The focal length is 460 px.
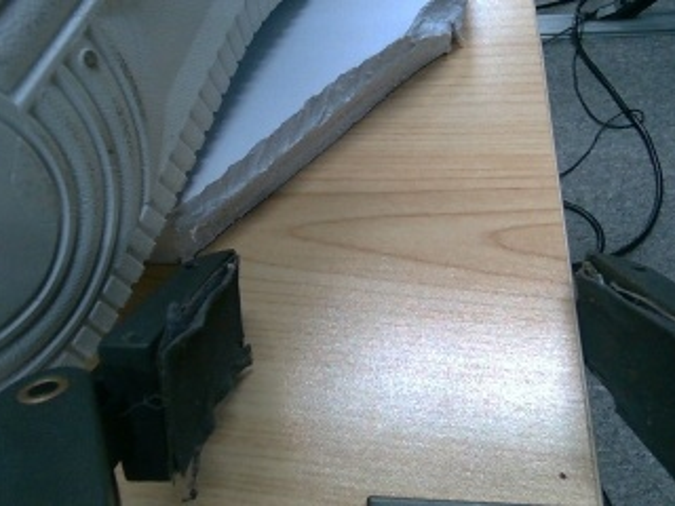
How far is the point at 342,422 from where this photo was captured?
9.4cm

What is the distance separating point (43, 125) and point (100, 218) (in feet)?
0.06

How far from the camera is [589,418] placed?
0.279 feet

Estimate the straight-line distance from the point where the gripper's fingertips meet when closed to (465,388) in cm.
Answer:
3.0

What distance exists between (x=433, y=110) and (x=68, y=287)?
107 millimetres

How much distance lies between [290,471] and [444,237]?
63 millimetres

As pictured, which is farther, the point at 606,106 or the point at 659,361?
the point at 606,106

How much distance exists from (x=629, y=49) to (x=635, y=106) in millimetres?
205

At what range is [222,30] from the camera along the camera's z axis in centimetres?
10.6

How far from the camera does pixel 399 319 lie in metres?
0.10

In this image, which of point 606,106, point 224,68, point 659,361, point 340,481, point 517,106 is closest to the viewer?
point 659,361

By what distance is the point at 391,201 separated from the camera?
0.12 meters

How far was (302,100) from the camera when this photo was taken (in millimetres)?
121

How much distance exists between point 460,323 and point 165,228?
0.07 metres

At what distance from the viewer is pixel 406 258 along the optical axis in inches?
4.42

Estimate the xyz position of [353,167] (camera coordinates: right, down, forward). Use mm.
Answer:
(5, -25, 132)

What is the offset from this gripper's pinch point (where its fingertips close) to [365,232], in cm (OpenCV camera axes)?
(-0.9, -1.1, 0.7)

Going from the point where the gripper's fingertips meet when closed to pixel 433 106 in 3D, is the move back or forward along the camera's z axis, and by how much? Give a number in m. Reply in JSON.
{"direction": "forward", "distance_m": 0.028}

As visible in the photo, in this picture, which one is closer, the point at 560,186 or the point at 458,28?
the point at 560,186

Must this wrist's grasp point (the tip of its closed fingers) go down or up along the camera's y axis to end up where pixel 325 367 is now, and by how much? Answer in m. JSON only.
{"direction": "down", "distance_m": 0.019}

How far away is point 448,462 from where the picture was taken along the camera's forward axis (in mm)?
86

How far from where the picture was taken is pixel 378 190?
0.13 meters

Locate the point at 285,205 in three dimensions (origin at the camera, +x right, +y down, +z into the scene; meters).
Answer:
(-0.014, -0.013, 0.128)

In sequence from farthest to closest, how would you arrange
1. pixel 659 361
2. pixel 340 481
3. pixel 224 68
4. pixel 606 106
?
pixel 606 106, pixel 224 68, pixel 340 481, pixel 659 361

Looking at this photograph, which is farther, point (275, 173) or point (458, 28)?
point (458, 28)

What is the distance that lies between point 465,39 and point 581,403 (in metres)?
0.13

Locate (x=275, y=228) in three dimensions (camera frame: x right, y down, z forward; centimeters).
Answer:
(-1.6, -0.7, 12.5)
